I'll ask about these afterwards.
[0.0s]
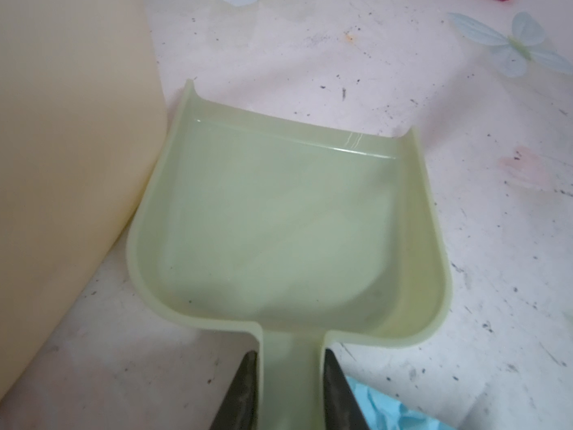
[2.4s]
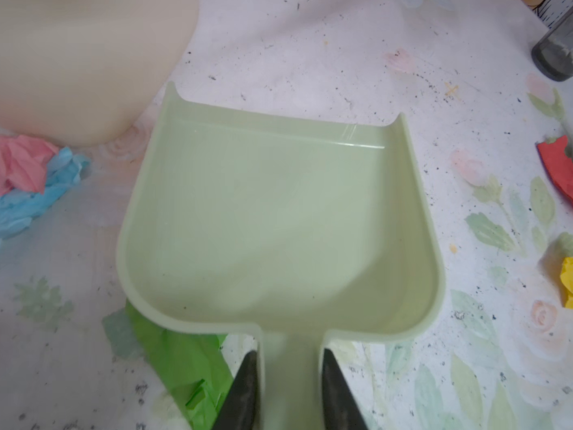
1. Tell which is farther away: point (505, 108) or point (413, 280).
point (505, 108)
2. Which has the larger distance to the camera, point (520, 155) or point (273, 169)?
point (520, 155)
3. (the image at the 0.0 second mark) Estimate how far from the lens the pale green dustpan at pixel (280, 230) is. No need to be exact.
13 centimeters
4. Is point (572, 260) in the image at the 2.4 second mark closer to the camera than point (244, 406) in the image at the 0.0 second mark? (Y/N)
N
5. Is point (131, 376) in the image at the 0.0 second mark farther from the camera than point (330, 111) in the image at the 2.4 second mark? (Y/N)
N
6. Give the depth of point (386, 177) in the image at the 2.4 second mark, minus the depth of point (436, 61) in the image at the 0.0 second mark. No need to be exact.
-7 centimeters
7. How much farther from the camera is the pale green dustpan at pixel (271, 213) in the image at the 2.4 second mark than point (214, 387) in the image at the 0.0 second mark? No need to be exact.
3 centimeters
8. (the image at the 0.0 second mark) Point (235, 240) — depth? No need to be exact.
12 centimeters
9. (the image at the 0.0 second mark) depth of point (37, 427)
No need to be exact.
9 centimeters
